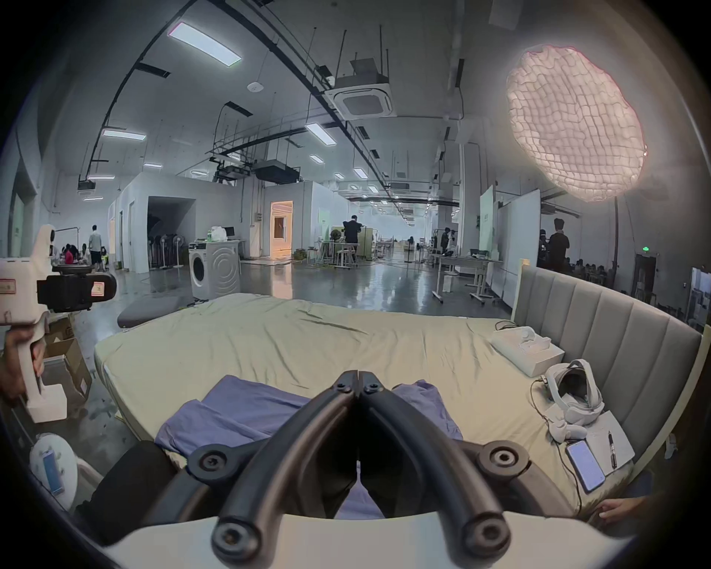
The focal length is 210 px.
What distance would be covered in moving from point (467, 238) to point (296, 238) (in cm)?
577.4

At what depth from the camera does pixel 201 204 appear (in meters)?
5.584

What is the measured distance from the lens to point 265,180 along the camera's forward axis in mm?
7151

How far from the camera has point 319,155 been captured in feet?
22.708

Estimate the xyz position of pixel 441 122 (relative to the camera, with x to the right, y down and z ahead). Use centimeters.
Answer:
(272.7, -517.2, 504.5)

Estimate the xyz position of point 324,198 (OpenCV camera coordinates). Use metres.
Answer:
(-1.155, -3.217, 7.403)

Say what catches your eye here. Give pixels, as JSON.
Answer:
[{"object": "padded headboard", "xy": [600, 320]}, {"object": "pen", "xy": [611, 449]}]

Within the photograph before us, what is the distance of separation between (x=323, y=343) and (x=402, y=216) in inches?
279.28

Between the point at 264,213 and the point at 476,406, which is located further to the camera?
the point at 264,213

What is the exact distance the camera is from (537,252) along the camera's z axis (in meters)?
1.996

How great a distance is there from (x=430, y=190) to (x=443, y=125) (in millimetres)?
2523

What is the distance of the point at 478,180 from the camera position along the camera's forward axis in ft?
16.526

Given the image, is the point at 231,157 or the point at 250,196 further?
the point at 250,196

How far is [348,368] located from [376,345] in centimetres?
19.6

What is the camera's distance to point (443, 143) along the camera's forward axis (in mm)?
5798

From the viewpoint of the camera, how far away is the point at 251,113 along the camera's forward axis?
15.288 ft

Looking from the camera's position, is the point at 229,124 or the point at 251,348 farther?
the point at 229,124

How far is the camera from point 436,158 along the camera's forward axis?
6.513 meters
